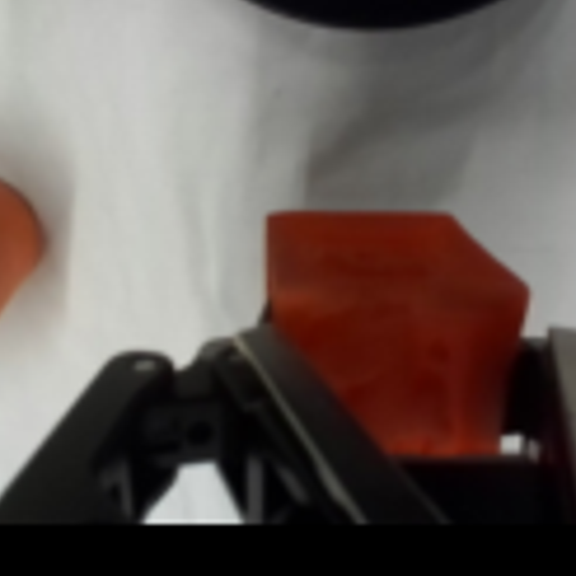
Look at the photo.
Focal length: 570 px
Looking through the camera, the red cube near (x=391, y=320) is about 0.121 m away.
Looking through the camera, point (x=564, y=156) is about 0.239 m away.
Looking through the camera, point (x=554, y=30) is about 0.221 m away.
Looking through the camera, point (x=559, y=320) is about 0.265 m away.
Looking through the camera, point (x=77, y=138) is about 0.234 m away.
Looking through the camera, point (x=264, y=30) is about 0.219 m away.
